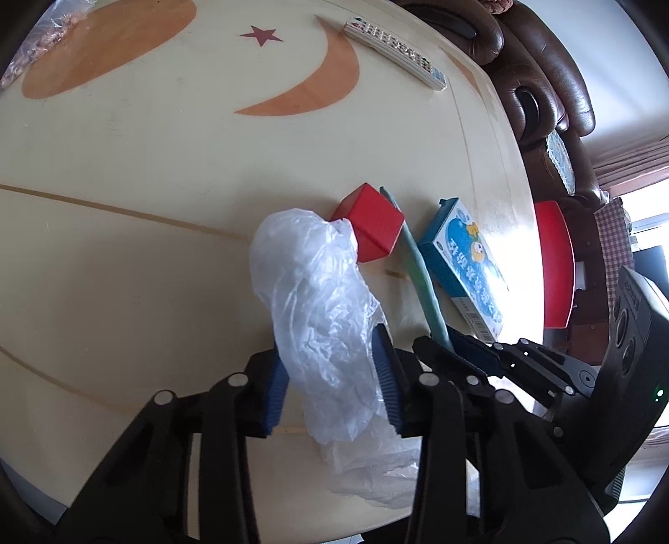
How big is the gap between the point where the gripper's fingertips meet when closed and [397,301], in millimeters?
55

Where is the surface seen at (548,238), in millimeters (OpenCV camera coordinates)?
(468, -68, 420)

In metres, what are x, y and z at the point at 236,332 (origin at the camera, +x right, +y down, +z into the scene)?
(-0.049, 0.031, 0.117)

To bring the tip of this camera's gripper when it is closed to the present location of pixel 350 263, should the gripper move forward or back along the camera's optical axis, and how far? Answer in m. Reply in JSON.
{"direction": "back", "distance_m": 0.026}

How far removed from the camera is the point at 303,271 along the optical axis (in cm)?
8.6

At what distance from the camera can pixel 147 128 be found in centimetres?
10.5

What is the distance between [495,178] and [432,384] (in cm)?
30.5

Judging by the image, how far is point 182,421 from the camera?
61mm

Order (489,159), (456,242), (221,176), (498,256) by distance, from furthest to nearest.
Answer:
1. (489,159)
2. (498,256)
3. (456,242)
4. (221,176)

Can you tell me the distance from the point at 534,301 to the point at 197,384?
0.387m

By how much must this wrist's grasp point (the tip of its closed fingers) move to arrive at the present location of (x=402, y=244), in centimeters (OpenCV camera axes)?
(4.1, -5.0, 2.3)

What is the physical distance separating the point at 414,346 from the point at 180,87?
232mm

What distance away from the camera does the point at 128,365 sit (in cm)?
8.8

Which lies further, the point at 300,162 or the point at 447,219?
the point at 447,219

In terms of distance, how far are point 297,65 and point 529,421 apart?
253mm

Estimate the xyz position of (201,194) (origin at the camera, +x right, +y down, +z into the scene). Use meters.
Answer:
(-0.070, -0.039, 0.118)

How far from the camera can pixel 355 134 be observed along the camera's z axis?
0.559 ft

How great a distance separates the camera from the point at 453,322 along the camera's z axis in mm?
187

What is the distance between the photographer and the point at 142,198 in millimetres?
102

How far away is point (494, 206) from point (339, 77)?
0.706 feet

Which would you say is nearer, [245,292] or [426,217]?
[245,292]

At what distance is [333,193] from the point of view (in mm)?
154

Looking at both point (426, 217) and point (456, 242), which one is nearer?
point (456, 242)

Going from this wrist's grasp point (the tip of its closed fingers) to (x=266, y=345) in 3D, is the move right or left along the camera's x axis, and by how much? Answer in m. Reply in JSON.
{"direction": "left", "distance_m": 0.034}

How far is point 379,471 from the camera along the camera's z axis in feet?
0.368

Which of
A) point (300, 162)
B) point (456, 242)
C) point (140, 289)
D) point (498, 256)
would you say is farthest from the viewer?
point (498, 256)

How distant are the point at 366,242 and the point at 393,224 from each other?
0.019 m
